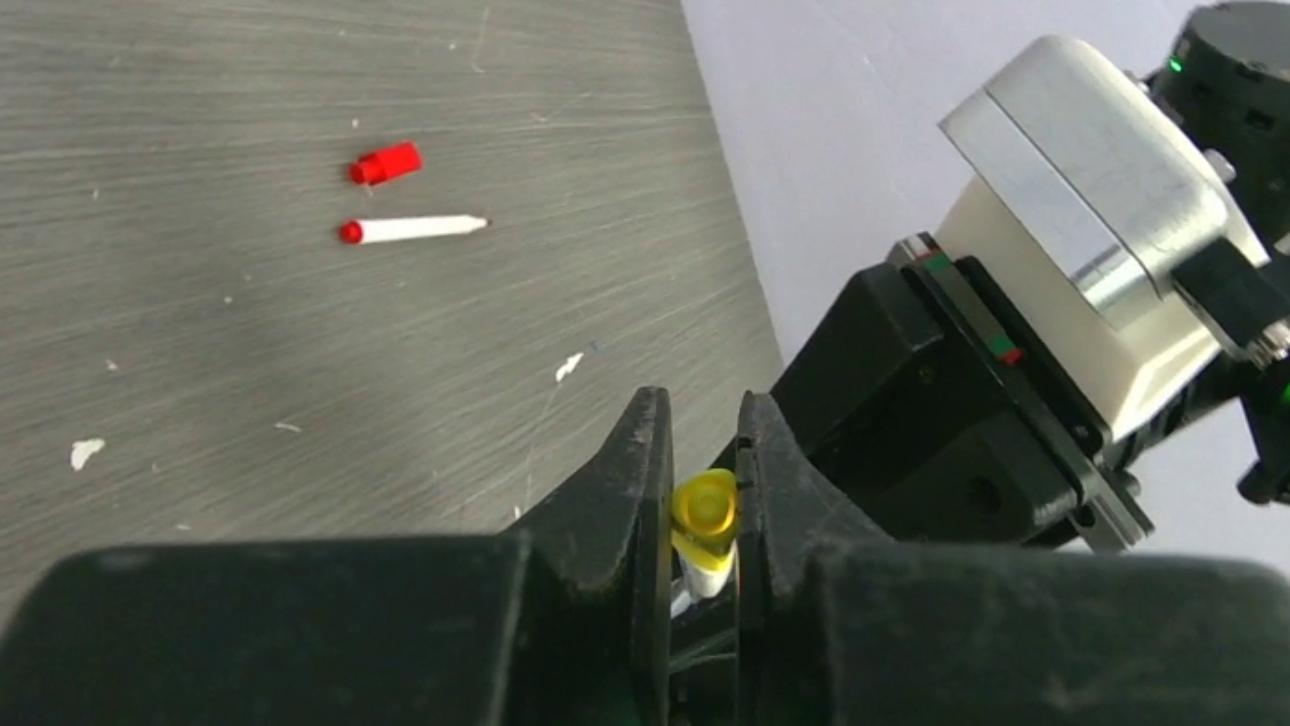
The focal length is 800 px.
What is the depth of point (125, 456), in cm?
24.6
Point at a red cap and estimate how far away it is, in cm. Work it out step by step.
Position in the image: (388, 163)
Endpoints: (350, 177), (418, 152)
Apparent size = sqrt((418 - 350)^2 + (177 - 152)^2) = 72 px
Real size: about 3.3 cm
Distance = focal length * real size / apparent size = 800 * 3.3 / 72 = 36.7 cm
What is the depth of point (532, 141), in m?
0.456
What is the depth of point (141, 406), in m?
0.253
